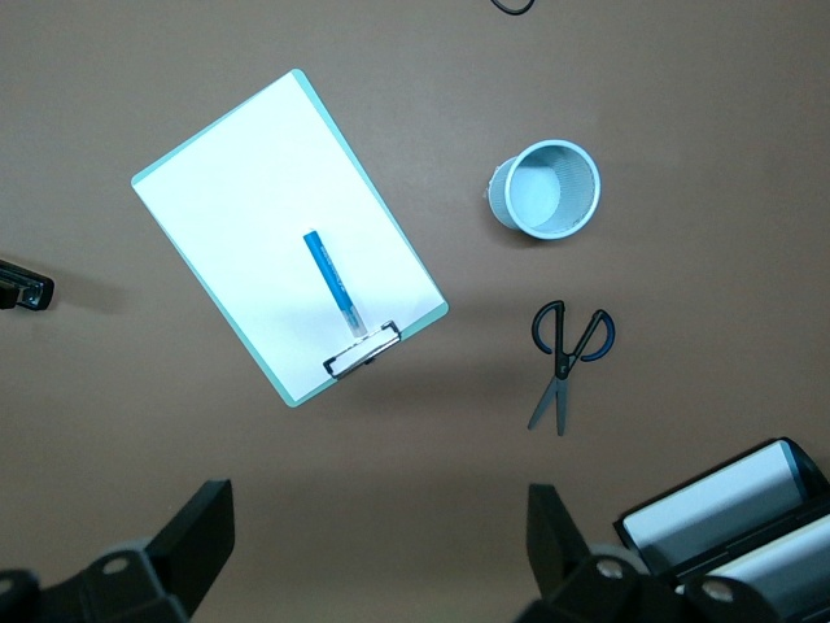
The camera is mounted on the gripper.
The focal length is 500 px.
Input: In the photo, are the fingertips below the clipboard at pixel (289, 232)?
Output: yes
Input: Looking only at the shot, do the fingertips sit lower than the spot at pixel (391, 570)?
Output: no
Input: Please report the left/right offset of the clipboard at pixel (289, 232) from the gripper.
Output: 5.0 inches left
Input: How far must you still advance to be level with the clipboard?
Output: approx. 16.0 inches
